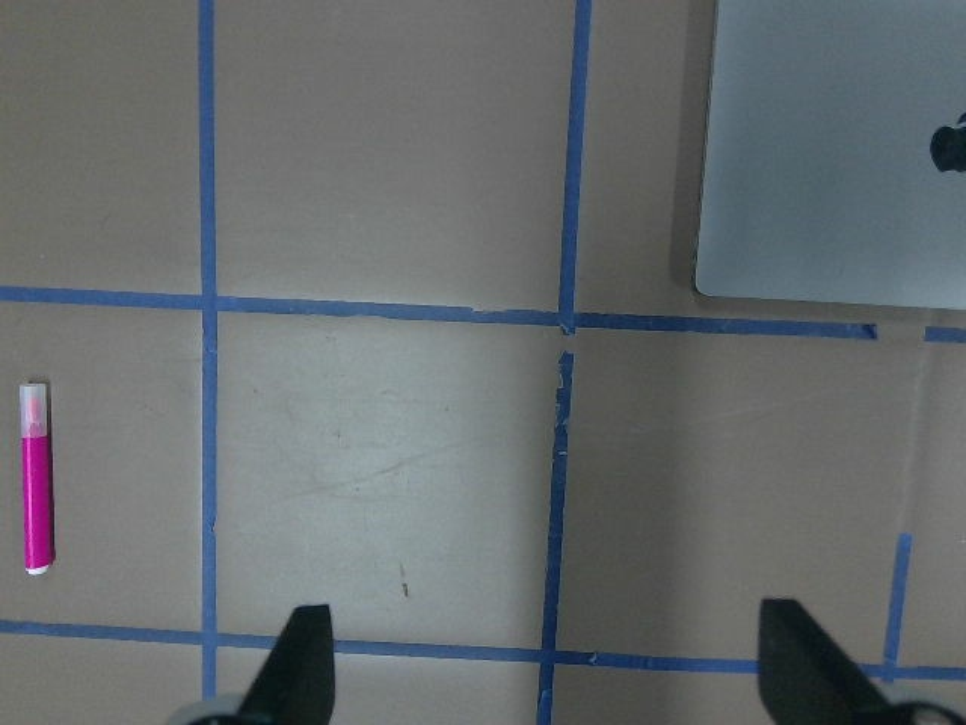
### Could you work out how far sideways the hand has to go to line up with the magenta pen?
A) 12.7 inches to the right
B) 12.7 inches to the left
B)

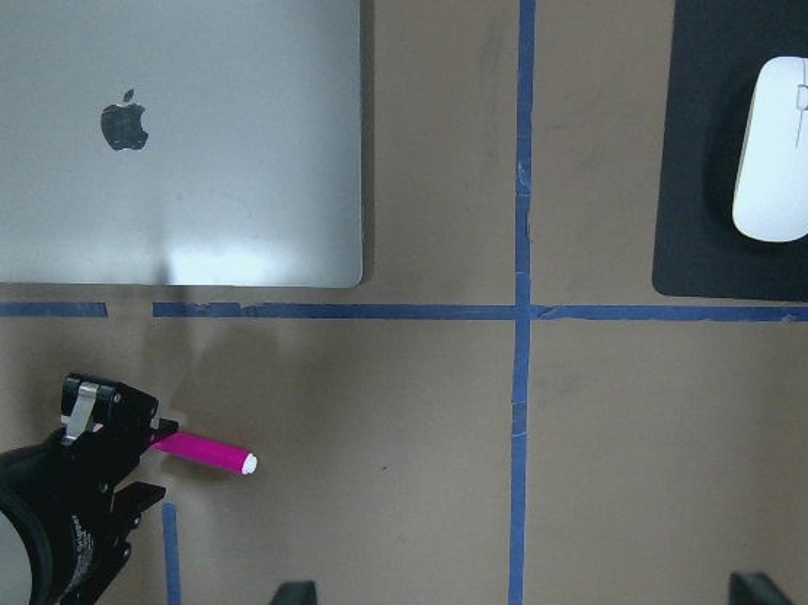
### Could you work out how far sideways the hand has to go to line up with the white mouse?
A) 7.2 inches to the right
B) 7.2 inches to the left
A)

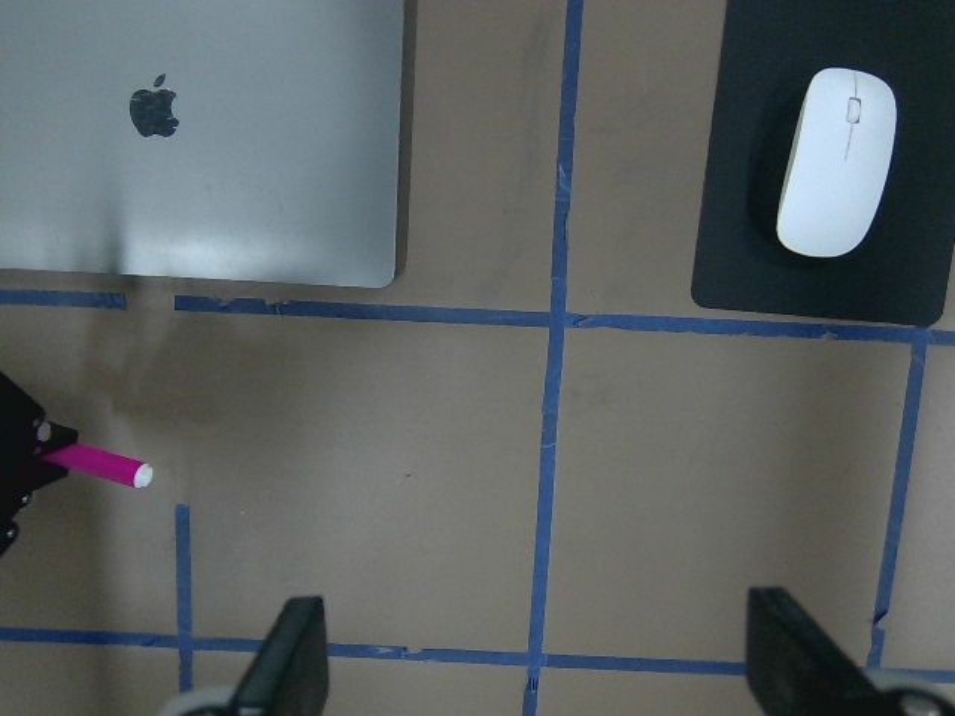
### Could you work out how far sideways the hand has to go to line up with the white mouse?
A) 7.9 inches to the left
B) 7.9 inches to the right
B)

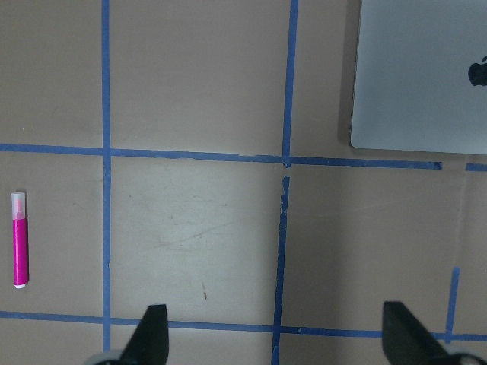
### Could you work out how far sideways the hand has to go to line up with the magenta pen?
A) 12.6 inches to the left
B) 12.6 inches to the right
A)

